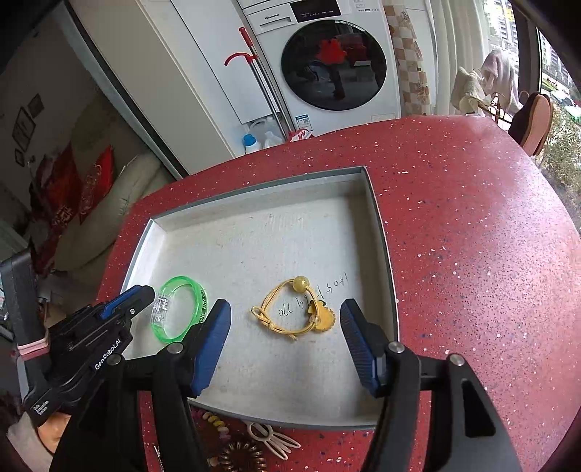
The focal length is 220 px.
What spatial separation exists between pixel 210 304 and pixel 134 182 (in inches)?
33.38

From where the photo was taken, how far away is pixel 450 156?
20.6cm

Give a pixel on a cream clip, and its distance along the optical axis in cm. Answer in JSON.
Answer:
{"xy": [270, 439], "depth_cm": 12.4}

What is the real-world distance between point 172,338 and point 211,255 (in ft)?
0.339

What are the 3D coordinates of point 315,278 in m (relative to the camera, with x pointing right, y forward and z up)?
(0.026, 0.188, -0.025)

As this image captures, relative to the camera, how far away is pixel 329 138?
11.74 inches

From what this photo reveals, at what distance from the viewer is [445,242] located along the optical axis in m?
0.163

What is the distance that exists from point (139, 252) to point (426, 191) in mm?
360

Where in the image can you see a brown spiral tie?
(241, 458)

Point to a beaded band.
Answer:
(214, 423)

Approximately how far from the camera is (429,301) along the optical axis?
0.145 metres

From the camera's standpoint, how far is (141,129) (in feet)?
2.463

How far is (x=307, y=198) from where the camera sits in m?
0.234

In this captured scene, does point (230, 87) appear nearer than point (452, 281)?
No

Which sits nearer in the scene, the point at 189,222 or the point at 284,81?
the point at 189,222

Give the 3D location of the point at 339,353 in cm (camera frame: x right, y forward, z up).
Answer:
(4.1, 14.8, -7.7)

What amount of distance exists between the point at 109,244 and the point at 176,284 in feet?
3.051

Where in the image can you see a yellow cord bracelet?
[290,312]

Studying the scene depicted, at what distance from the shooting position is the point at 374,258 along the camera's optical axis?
0.178 m

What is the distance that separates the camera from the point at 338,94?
88.2cm

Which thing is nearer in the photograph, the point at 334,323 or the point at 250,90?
the point at 334,323
